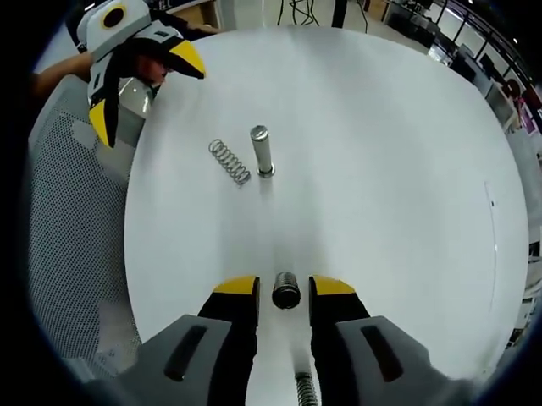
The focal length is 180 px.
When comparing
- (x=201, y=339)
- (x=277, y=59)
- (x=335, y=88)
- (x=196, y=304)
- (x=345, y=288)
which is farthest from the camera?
(x=277, y=59)

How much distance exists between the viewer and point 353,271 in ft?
0.44

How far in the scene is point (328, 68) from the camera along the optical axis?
8.30 inches

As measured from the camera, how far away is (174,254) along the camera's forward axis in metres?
0.14

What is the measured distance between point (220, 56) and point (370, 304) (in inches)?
16.30

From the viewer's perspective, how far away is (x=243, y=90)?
0.20 meters

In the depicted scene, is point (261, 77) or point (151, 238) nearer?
point (151, 238)

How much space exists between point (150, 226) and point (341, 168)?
20.1cm

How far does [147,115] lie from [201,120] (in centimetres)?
11.5

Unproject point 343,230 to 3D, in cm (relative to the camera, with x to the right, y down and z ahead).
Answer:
(5.7, 2.6, 14.5)

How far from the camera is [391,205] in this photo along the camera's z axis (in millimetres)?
149

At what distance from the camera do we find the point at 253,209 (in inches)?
6.00

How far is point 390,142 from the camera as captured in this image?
0.17 meters

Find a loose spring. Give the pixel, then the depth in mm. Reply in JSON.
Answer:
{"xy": [229, 161], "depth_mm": 164}

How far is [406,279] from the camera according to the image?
12.8cm

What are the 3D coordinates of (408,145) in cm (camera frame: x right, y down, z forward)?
(16.2, -6.7, 17.0)

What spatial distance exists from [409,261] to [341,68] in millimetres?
279

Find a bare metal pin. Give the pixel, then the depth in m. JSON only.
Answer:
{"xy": [261, 151], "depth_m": 0.126}
